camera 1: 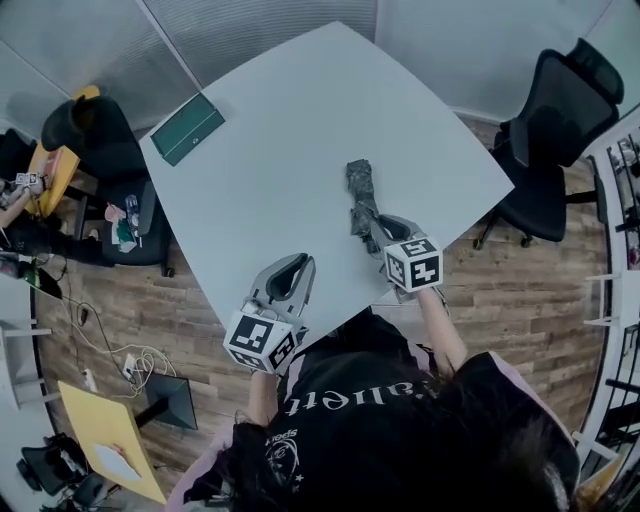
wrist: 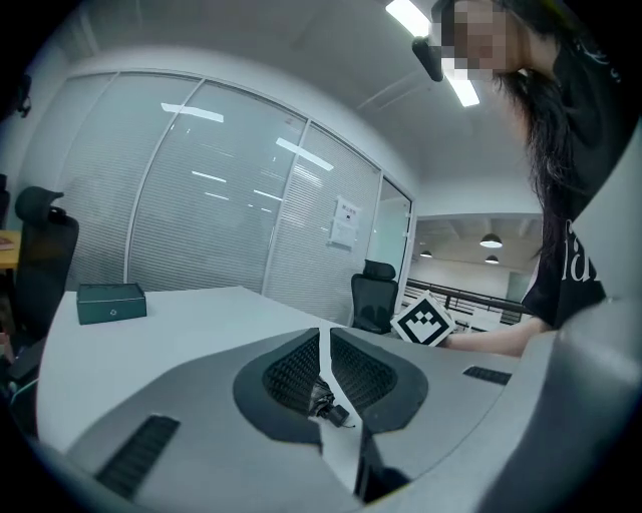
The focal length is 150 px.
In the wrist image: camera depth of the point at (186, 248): 82 centimeters
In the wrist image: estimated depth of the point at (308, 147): 119 centimeters
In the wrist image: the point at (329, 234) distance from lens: 141 centimeters
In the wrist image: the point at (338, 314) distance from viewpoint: 159 centimeters
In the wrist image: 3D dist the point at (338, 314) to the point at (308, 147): 169 centimeters
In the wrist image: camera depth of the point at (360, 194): 156 centimeters
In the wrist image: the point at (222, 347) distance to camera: 35 centimeters
